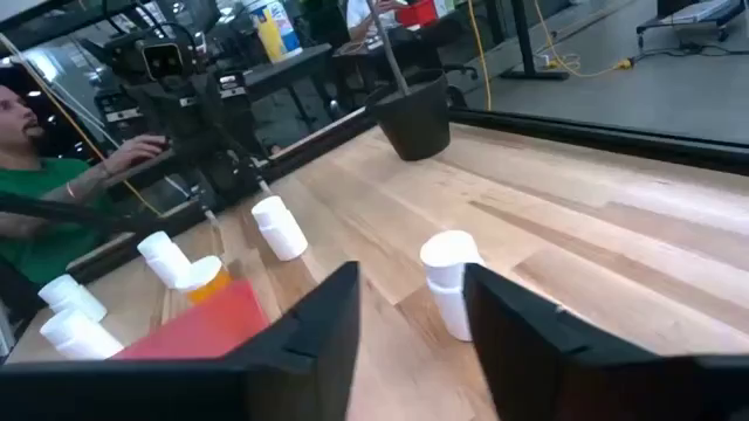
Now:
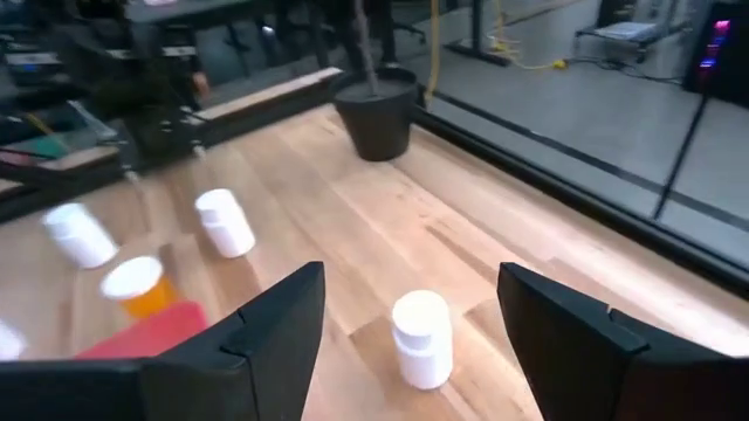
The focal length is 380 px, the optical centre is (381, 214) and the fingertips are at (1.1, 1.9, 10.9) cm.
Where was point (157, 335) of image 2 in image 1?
[214, 315]
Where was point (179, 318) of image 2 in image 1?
[231, 296]
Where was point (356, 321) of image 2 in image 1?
[401, 292]
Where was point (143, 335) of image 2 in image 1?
[202, 315]
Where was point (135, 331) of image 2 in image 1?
[195, 312]
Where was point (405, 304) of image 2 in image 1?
[432, 244]
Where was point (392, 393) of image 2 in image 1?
[438, 349]
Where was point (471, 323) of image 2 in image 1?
[520, 275]
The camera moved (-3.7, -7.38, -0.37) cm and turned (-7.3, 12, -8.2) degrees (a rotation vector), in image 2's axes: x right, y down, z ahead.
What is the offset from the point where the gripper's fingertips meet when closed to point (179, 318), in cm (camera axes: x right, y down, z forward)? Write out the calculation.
Match in image 1: (231, 296)
Lens distortion: small
With the camera's turn undone = (231, 296) rotated by (7.3, -12, 8.2) degrees = (125, 223)
Parallax in y = 223 - 318 = -95 px
Pixels from centre = 223 - 214 = 9 px
Depth = (focal length × move down - pixels from centre × move ahead) / parallax = (380 × (-7.38) - 9 × (-0.37)) / (-95) = (-2804.4 - (-3.33)) / (-95) = -2801.07 / (-95) = 29.5 cm
Right of the camera ≈ -15.9 cm
Down from the camera ≈ 8.2 cm
Offset = (right, down, depth) - fingertips = (-15.9, 8.2, 29.5) - (1.1, 1.9, 10.9) = (-17.0, 6.3, 18.6) cm
Between the fingers? no
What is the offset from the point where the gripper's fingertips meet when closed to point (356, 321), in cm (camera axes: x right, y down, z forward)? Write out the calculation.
Match in image 1: (401, 292)
Lens distortion: small
With the camera's turn undone = (401, 292) rotated by (7.3, -12, 8.2) degrees = (314, 240)
Parallax in y = 240 - 321 = -81 px
Pixels from centre = 240 - 214 = 26 px
Depth = (focal length × move down - pixels from centre × move ahead) / parallax = (380 × (-7.38) - 26 × (-0.37)) / (-81) = (-2804.4 - (-9.62)) / (-81) = -2794.78 / (-81) = 34.5 cm
Right of the camera = (x - centre x) × depth / focal length = (356 - 381) × 34.5 / 380 = -2.3 cm
Down from the camera = (y - centre y) × depth / focal length = (321 - 214) × 34.5 / 380 = 9.7 cm
Offset = (right, down, depth) - fingertips = (-2.3, 9.7, 34.5) - (1.1, 1.9, 10.9) = (-3.4, 7.8, 23.6) cm
Between the fingers? no
